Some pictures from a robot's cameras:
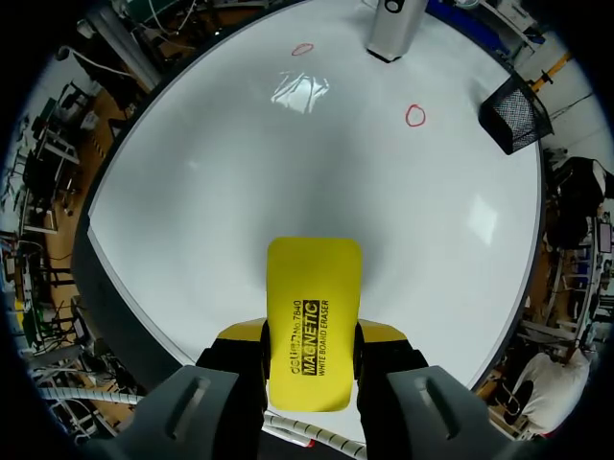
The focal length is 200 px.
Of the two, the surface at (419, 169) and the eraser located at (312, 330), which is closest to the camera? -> The eraser located at (312, 330) is closer.
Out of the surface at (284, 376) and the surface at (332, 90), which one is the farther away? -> The surface at (332, 90) is the more distant one.
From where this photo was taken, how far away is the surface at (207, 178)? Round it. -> I'd estimate 17 cm.
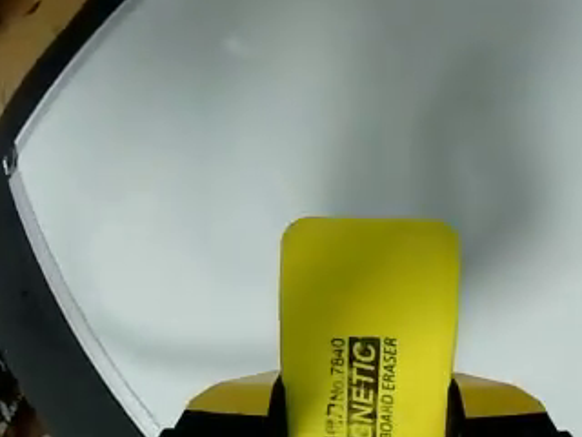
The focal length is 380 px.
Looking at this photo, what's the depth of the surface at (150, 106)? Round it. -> Around 21 cm.
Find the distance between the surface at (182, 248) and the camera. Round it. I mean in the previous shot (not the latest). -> I'd say 16 cm.
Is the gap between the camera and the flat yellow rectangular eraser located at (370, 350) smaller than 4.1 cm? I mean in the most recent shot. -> No
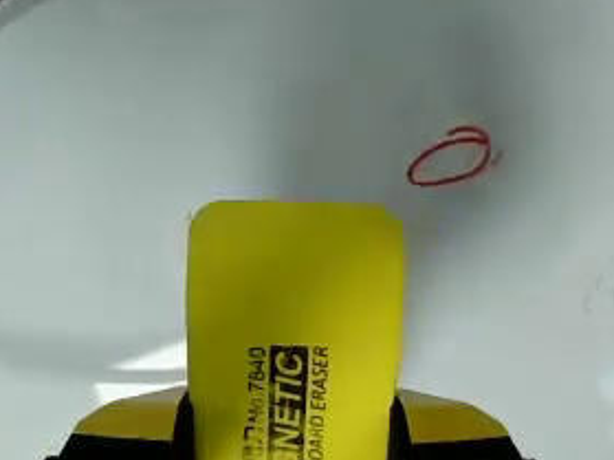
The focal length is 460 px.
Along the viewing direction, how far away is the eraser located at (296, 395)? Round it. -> The depth is 9 cm.
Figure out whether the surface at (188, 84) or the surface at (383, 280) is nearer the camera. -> The surface at (383, 280) sits closer.
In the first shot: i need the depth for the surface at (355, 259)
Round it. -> 10 cm, roughly.
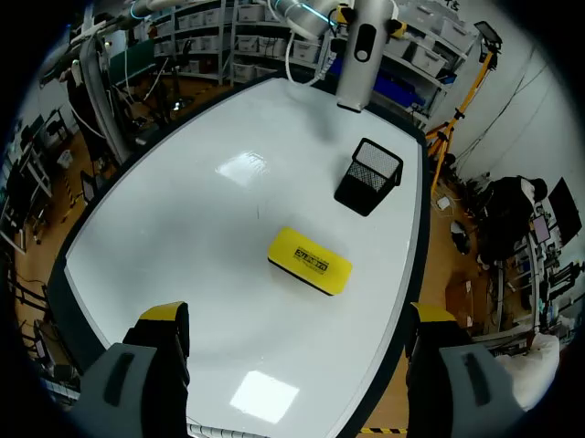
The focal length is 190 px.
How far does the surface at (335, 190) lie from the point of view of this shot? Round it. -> Looks like 34 cm.
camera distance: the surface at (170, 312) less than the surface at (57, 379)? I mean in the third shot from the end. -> Yes
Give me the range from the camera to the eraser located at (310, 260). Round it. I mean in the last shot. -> I'd estimate 24 cm.
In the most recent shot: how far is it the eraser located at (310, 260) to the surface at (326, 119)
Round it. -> They're about 40 cm apart.
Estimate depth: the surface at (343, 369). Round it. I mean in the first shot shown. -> 9 cm, roughly.
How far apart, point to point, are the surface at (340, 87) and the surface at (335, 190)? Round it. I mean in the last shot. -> approx 18 cm
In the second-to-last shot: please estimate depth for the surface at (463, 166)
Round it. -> About 18 cm.
